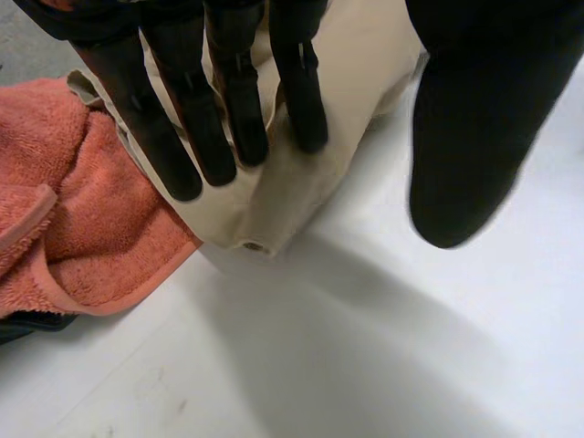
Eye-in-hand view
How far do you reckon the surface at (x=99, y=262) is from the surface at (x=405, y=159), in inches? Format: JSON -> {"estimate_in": 8.4}
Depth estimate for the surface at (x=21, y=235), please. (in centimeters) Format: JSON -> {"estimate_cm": 18.8}
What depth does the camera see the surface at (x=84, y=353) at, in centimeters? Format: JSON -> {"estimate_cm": 20.4}
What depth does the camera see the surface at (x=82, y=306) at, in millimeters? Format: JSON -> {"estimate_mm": 195}
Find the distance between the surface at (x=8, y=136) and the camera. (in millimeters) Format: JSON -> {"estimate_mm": 223}
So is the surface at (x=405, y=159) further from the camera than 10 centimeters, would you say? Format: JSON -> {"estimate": true}
